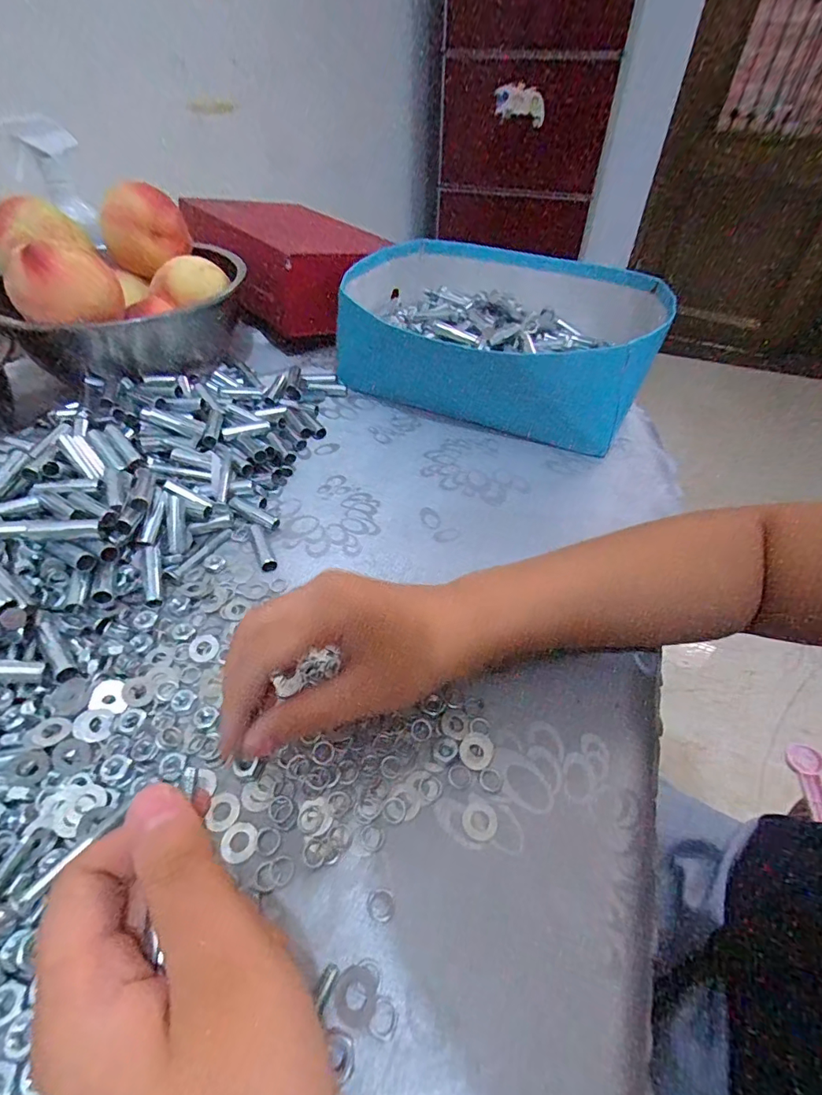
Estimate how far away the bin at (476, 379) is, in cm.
51.1
